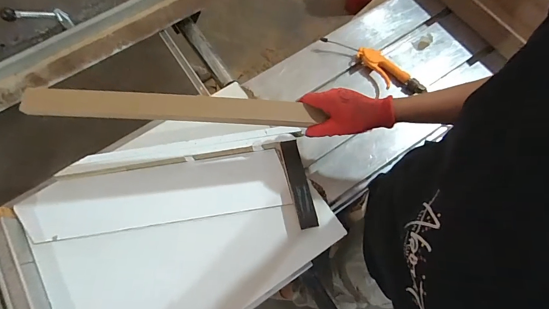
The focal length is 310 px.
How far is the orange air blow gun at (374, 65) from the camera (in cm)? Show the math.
Edge pixels: (320, 38), (426, 91)
Physical size ≈ 28.8 cm
Apparent size = sqrt((426 - 320)^2 + (91 - 38)^2) = 119 px
Distance from the camera = focal length * physical size / apparent size = 310 * 28.8 / 119 = 75.0 cm
